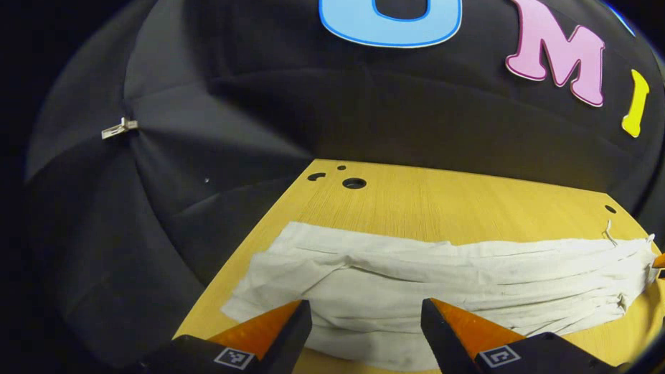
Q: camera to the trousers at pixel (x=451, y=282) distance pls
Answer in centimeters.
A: 22.2
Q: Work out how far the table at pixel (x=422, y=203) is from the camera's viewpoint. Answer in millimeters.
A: 416
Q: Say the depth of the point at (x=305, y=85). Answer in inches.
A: 18.6
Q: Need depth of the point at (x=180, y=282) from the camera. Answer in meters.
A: 0.459
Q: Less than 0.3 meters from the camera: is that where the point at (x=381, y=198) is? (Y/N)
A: N
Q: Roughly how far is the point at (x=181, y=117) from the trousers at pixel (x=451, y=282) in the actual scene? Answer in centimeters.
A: 68.8
